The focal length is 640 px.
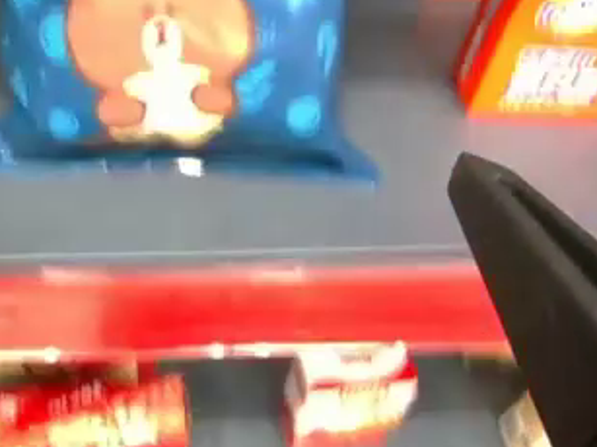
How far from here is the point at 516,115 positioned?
0.38m

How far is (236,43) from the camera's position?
27.2 centimetres

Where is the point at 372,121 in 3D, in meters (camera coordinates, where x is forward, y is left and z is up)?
(0.360, -0.039, 0.056)

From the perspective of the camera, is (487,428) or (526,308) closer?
(526,308)

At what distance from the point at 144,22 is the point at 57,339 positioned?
147mm

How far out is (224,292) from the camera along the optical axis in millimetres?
286

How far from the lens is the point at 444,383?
2.405 ft

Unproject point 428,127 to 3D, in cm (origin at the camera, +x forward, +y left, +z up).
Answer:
(36.2, -6.8, 5.2)

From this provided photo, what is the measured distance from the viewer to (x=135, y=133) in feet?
0.92

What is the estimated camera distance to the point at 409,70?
15.55 inches

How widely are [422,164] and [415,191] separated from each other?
0.068 feet

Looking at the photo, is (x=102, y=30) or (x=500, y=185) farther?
(x=102, y=30)

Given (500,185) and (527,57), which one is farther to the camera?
(527,57)

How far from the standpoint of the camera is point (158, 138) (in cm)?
28.6

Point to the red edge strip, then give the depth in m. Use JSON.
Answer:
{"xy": [189, 306], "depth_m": 0.286}

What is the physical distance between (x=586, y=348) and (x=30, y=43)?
0.25m

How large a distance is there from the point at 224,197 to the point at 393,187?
84 mm

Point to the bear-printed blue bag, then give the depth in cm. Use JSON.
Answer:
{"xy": [170, 4], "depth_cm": 25.5}

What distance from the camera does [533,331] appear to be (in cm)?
10.5
